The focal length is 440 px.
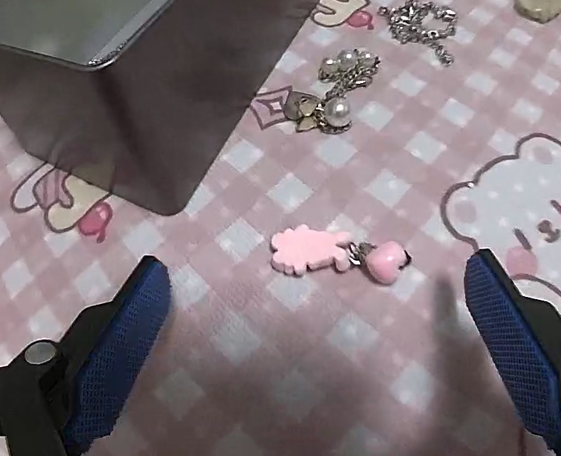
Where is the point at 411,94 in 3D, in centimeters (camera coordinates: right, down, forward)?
(5.4, -5.5, 17.0)

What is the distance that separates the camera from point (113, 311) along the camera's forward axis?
0.094 m

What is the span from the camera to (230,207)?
15.2 cm

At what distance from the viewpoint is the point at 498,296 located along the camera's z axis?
9.2 centimetres

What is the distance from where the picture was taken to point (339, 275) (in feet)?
0.452

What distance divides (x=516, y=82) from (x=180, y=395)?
18.3 centimetres

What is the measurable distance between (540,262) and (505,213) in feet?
0.072

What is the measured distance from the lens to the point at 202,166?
0.155 meters

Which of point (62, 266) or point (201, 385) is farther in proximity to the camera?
point (62, 266)

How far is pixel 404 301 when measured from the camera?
0.431 feet

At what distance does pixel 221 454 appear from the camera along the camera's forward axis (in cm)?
11.4

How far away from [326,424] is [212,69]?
11.6 cm

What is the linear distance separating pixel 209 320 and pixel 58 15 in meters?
0.149

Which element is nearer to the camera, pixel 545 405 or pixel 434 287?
pixel 545 405

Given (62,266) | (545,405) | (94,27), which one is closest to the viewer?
(545,405)

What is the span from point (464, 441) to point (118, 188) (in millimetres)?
140

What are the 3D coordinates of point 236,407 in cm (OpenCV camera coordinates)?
(-1.3, 5.3, 12.1)

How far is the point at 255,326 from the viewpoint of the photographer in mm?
132

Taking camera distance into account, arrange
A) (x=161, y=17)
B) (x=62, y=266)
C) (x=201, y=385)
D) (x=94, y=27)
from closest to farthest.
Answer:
(x=161, y=17) → (x=201, y=385) → (x=62, y=266) → (x=94, y=27)

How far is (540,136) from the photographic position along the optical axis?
0.506ft

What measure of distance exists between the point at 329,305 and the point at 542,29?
0.185 metres

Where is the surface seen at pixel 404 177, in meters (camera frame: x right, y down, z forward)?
(0.044, -0.017, 0.152)

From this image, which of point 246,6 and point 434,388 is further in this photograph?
point 246,6
